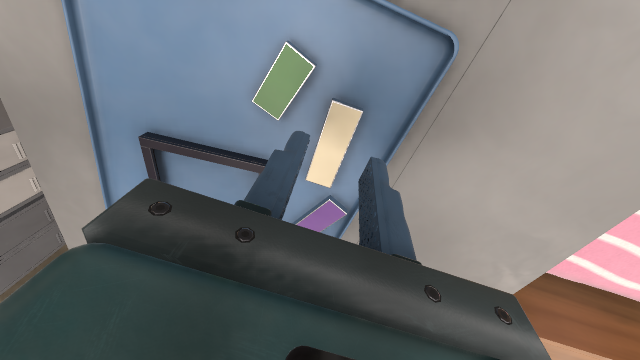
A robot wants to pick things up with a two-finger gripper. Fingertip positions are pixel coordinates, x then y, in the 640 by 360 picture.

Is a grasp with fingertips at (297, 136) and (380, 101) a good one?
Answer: Yes

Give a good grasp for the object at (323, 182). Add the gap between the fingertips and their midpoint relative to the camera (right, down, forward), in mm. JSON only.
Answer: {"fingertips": [[305, 136], [358, 153]], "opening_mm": 48, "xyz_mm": [10, -30, 208]}

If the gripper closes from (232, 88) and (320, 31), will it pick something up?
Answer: No

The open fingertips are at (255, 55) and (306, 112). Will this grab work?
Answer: Yes

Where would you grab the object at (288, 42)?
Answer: [[256, 60], [309, 102]]

